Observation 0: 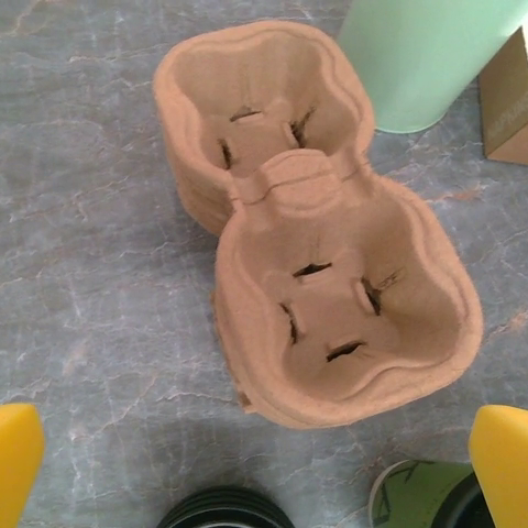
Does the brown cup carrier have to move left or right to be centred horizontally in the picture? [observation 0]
left
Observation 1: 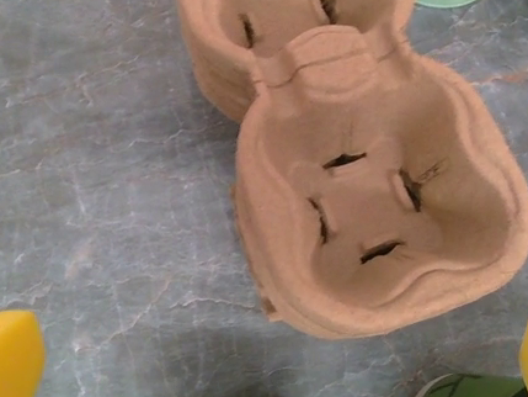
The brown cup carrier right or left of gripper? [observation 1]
right
